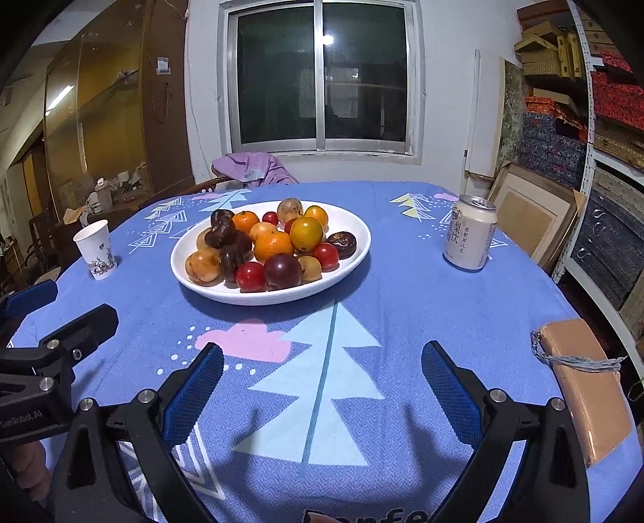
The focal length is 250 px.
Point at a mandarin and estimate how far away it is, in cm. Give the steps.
Position in the image: (274, 246)
Edges: (253, 251), (290, 239)
Apparent span = √((290 - 253)² + (251 - 239)²) = 39 px
Real span ≈ 4.4 cm
Distance from the camera = focal length · real span / apparent span = 250 · 4.4 / 39 = 28.2 cm
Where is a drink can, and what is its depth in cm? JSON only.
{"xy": [469, 233], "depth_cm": 26.8}
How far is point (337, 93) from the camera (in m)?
1.174
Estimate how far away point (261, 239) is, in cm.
27.6
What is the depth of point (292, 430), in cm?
14.5
